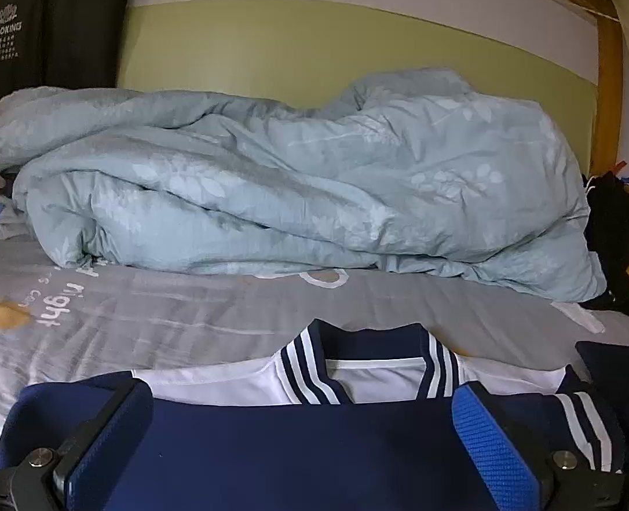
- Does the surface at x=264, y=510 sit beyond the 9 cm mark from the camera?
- yes
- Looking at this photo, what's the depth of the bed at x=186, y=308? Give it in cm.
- 41.2 cm
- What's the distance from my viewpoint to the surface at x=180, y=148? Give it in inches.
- 20.2 in
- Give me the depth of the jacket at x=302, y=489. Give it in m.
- 0.196 m
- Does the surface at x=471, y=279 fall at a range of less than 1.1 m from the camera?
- yes
